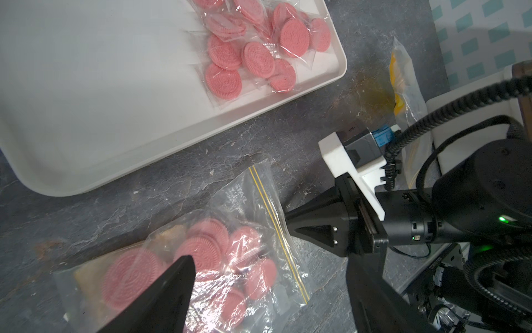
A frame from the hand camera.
To tow the white tray near [106, 103] toward the nearer side edge of the picture, do you pull it right?
Answer:
No
If x were measured leftward from the right edge, which of the white tray near [106, 103] and the image centre would have the higher x, the object or the centre?
Answer:
The object
